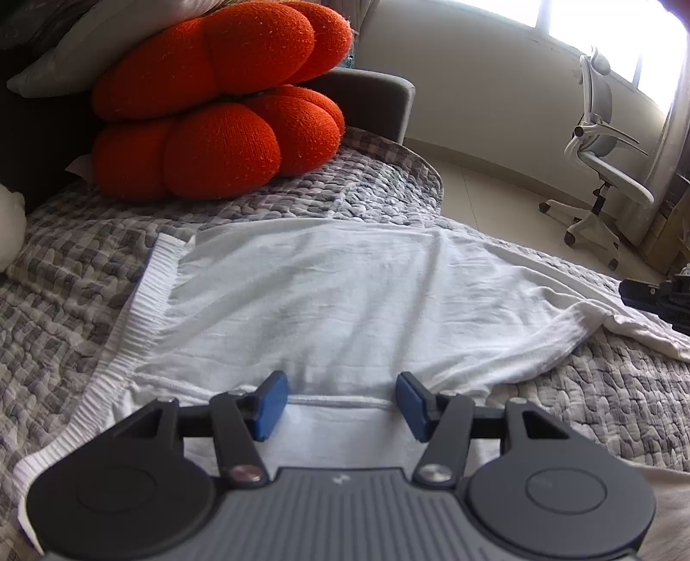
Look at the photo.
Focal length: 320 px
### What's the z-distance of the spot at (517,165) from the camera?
around 170.2 cm

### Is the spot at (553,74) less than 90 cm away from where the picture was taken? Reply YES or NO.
NO

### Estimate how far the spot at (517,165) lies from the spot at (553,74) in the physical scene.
around 69.8 cm

